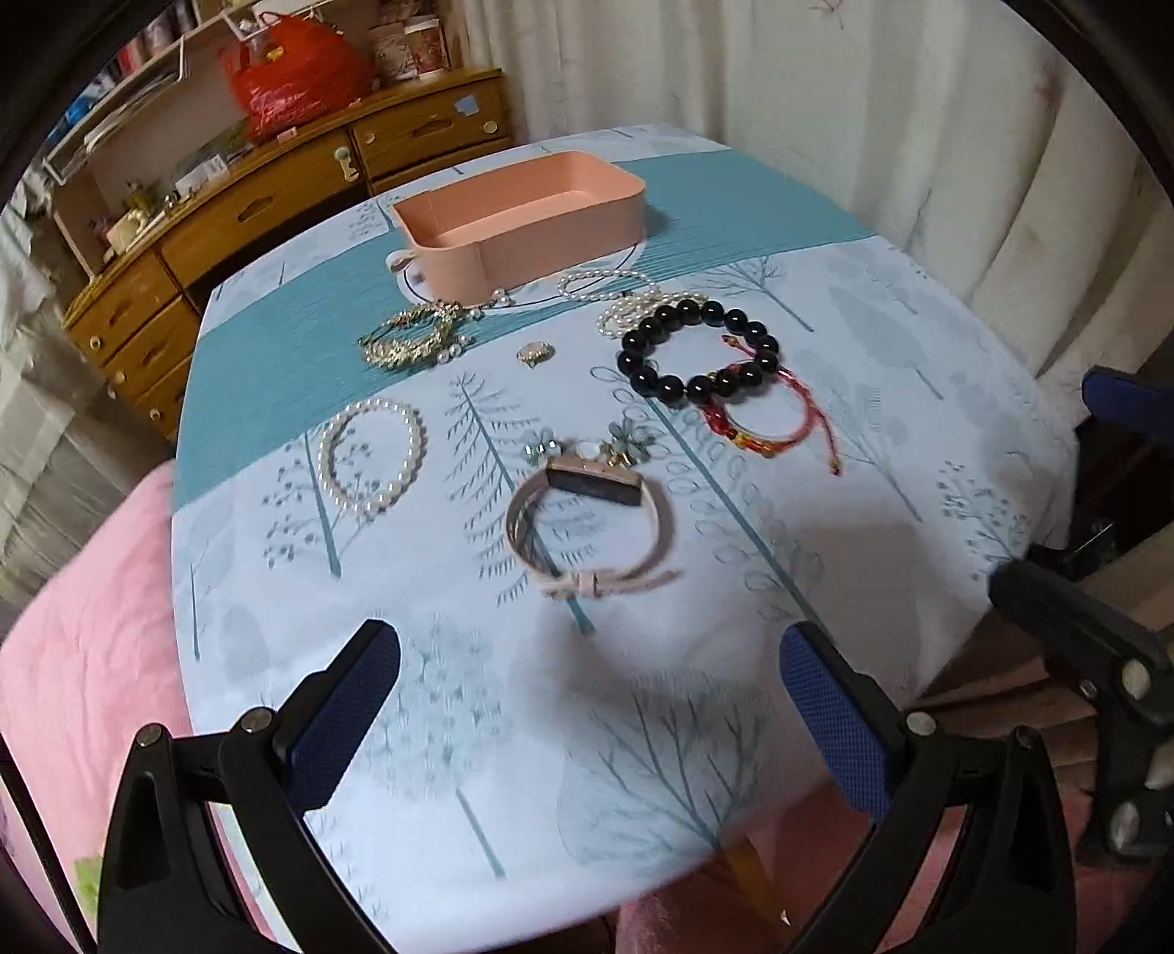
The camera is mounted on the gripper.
1. Okay, so there's the pink-strapped watch. Is the wooden dresser farther from the camera than that, or closer?
farther
2. Is the width of the pink-strapped watch smaller than 95 mm? Write 1 for yes and 0 for no.
1
3. Thinking about the pink tray located at (536, 236), would the wooden dresser need to go farther away from the camera or closer to the camera to end up in the same spot?
closer
4. For the small charm located at (536, 352) to reach the location of the pink-strapped watch located at (572, 475), what distances along the camera's left/right, up/down and forward/back are needed? Measure in mm.
right: 23; down: 74; back: 54
